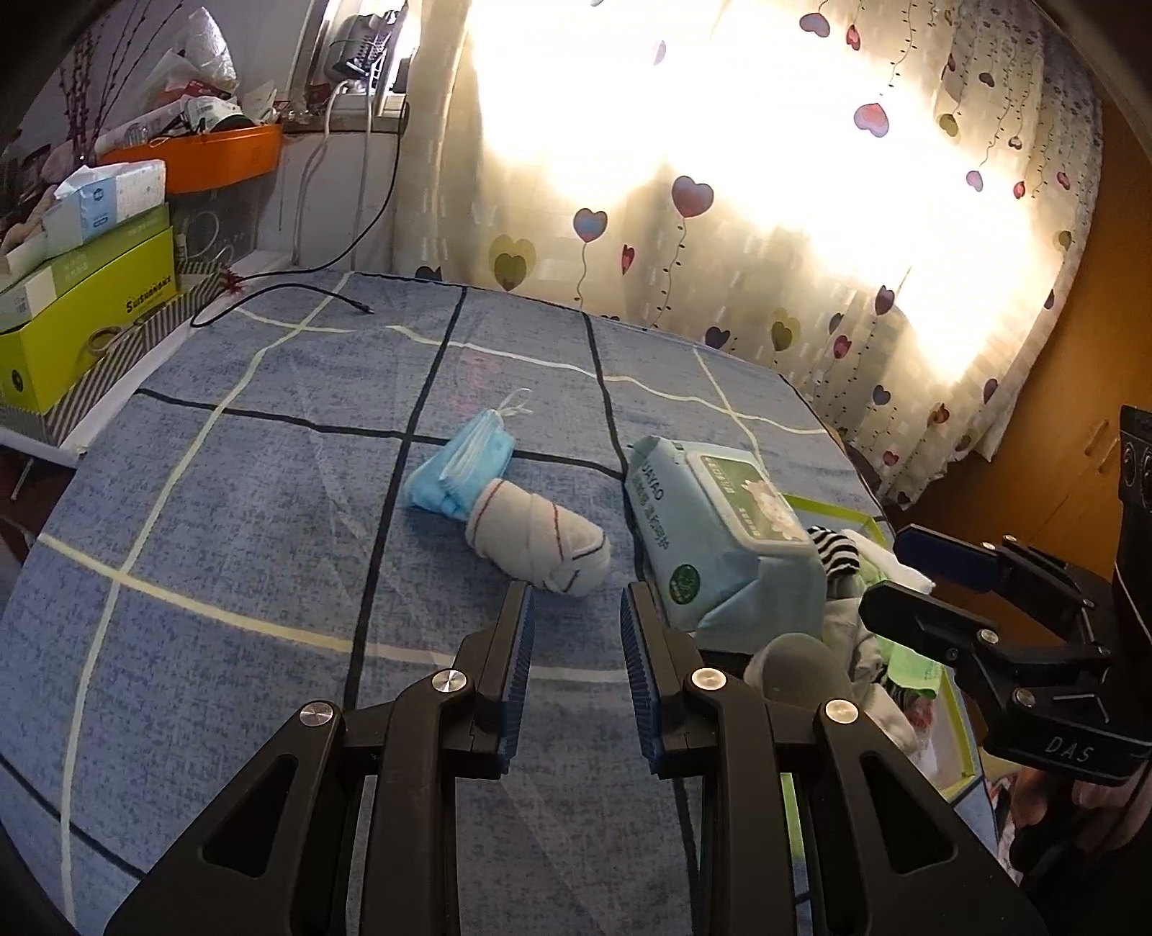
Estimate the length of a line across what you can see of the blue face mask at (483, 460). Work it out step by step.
Real span ≈ 3.9 cm
Edges: (454, 437), (502, 475)
Span in the image = √((502 − 454)² + (475 − 437)²) = 61 px
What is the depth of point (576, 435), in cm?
36.1
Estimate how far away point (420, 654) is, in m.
0.199
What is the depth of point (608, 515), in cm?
30.6
